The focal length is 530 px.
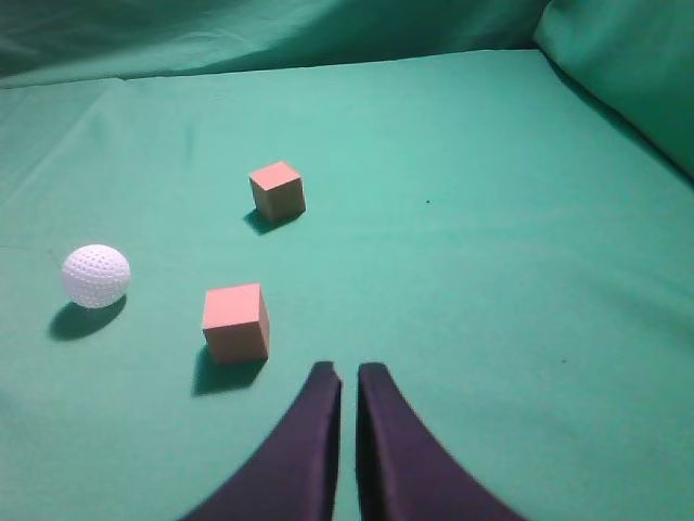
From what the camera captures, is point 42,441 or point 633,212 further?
point 633,212

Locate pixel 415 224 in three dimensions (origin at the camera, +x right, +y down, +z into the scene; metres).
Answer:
(0.048, -0.012, 0.384)

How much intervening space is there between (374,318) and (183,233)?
0.175m

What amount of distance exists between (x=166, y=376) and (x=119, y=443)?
0.138 feet

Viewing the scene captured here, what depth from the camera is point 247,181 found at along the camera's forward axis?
456mm

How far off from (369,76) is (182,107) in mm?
215

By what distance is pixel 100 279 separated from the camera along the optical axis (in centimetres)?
32.5

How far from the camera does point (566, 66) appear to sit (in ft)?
1.787

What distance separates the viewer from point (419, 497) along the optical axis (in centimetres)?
6.8

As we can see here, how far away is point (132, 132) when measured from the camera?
0.560 meters

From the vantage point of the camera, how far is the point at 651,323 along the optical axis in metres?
0.288

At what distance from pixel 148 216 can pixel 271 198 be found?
0.112m

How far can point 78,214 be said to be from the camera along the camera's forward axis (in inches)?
17.43

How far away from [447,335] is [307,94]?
381mm

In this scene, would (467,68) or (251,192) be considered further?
(467,68)

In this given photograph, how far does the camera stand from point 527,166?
1.406 ft

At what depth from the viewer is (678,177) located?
1.288 feet

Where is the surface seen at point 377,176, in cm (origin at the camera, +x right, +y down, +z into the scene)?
(2.4, -5.4, 44.2)

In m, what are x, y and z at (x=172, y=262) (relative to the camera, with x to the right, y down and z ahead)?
(-0.125, 0.015, 0.380)

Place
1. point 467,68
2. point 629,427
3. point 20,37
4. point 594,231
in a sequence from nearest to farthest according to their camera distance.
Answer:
point 629,427 → point 594,231 → point 467,68 → point 20,37

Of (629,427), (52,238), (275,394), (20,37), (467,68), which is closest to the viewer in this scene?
(629,427)

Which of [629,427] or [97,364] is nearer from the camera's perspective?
[629,427]

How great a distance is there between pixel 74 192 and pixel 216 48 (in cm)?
30.1
